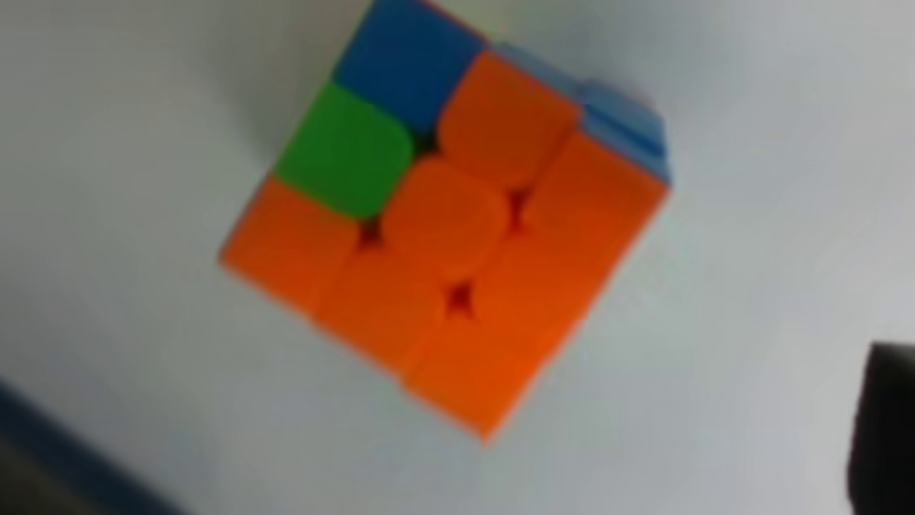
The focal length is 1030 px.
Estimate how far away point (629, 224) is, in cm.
15.6
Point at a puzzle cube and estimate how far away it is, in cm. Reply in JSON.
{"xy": [456, 197], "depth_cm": 16.2}
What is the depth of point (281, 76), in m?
0.226
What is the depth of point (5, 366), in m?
0.249
